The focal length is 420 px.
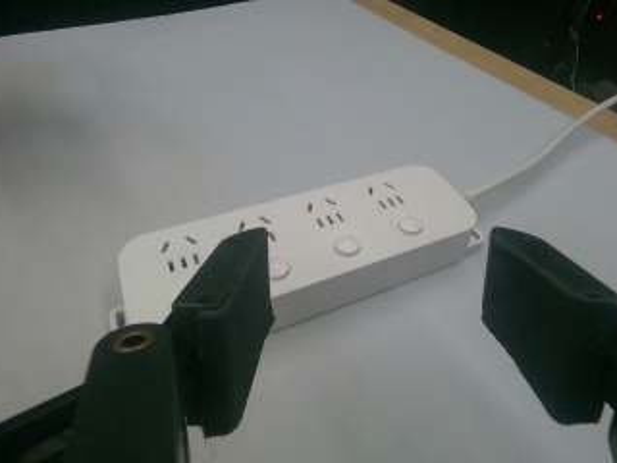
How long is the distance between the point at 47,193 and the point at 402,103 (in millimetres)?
307

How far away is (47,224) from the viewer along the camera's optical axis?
0.912 feet

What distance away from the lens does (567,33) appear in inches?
67.51

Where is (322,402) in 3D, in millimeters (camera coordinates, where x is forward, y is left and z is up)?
(202, -7, -83)

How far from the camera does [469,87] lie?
1.400 feet

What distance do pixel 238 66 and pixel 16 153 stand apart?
21.9 cm

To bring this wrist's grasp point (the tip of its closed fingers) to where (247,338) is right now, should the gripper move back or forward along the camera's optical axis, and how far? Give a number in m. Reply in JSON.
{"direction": "back", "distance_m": 0.031}

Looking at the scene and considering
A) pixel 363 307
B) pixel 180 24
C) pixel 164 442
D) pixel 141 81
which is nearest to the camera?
pixel 164 442

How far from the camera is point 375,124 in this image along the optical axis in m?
0.37

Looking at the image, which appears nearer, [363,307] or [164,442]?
[164,442]

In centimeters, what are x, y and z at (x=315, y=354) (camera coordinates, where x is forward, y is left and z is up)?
(21.9, -0.4, -6.4)

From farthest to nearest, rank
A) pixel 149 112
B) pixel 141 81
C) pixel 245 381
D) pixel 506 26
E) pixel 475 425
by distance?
pixel 506 26, pixel 141 81, pixel 149 112, pixel 475 425, pixel 245 381

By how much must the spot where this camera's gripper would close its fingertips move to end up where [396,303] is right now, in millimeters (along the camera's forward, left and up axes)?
(130, -36, -34)

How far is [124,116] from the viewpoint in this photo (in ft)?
1.21

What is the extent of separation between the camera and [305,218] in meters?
0.24

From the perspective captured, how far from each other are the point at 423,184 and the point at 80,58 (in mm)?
381

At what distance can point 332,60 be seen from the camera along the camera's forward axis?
18.21 inches

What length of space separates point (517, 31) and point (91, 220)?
1.97 m

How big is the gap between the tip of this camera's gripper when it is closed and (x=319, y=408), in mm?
117

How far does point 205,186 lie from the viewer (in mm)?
309

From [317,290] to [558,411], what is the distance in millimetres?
151

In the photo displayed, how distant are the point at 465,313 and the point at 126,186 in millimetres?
245

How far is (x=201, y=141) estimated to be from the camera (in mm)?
347

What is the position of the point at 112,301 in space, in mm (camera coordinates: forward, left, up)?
(238, 108, -39)

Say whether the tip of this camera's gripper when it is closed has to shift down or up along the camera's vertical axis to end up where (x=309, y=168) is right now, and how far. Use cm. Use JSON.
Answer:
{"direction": "up", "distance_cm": 5.7}

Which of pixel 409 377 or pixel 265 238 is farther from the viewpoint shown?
pixel 409 377
